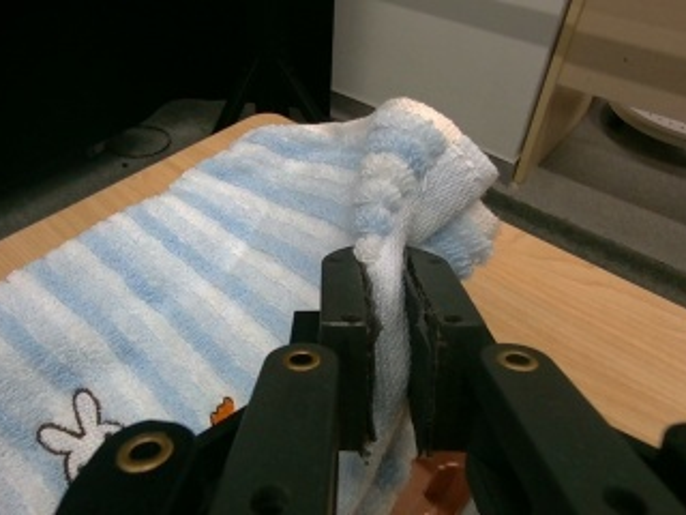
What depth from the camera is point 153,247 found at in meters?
0.162

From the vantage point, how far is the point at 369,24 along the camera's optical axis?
1.389 meters

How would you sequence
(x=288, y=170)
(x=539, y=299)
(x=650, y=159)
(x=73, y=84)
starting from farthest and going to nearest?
(x=650, y=159)
(x=73, y=84)
(x=539, y=299)
(x=288, y=170)

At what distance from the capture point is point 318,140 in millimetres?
176

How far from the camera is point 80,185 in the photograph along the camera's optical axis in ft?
4.584

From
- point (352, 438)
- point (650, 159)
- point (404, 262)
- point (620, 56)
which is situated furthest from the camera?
point (650, 159)

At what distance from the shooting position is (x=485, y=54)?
1234 mm

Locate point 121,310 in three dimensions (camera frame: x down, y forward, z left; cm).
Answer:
(1.6, 14.5, 6.9)

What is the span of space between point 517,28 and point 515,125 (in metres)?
0.254

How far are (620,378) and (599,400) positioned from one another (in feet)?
0.079

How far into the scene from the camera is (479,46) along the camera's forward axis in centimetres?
123.2

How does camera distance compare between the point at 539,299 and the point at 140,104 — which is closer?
the point at 539,299

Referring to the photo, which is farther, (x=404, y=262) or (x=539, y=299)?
(x=539, y=299)

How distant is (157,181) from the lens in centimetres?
42.9

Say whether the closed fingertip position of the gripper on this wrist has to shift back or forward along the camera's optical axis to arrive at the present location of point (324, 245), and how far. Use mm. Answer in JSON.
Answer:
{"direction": "forward", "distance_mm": 36}

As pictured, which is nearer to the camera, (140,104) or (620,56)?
(620,56)

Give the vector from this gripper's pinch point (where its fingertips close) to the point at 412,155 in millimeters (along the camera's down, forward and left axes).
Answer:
(-34, 12, -10)

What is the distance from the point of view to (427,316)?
3.27 inches

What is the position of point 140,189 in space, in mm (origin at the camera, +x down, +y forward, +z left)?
(-61, 420, 184)

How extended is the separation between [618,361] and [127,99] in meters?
1.439

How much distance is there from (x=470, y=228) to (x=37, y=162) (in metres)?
1.448

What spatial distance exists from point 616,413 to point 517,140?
1.179 meters

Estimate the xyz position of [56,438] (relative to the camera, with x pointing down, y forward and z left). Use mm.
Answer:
(45, 115, 72)

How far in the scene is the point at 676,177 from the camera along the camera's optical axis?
1.444m

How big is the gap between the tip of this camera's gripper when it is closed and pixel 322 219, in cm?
5.1

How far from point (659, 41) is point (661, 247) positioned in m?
0.514

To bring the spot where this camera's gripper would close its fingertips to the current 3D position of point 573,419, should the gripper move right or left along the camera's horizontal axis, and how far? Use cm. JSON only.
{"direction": "right", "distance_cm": 2.0}
